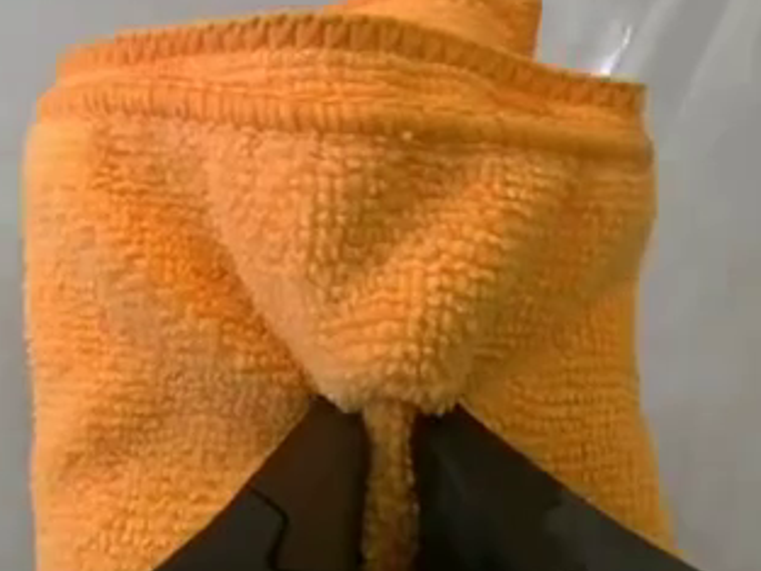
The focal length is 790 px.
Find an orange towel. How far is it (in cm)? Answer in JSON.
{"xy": [339, 198], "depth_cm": 9.6}
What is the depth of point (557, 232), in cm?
10.5
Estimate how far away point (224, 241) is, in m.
0.103
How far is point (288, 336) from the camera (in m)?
0.099
